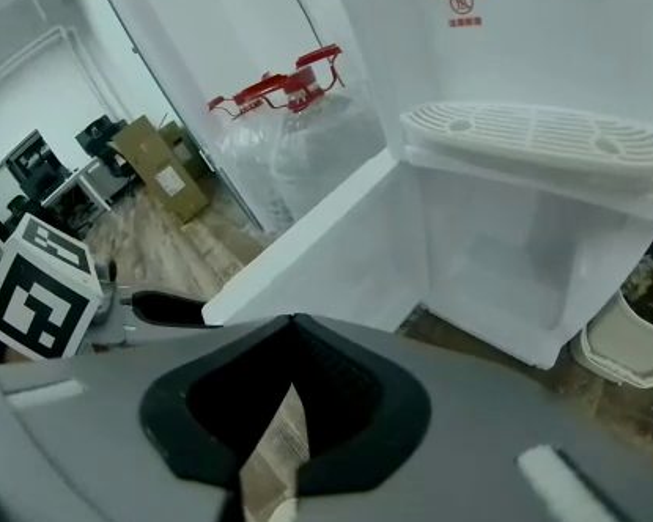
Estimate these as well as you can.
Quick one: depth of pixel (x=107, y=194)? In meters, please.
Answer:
2.679 m
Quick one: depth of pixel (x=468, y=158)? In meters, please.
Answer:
0.184 m
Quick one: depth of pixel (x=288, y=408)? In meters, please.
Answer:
0.527 m
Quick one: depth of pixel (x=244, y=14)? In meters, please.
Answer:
0.409 m
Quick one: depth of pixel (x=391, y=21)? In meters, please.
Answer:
0.135 m
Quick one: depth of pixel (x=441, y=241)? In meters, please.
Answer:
0.364 m
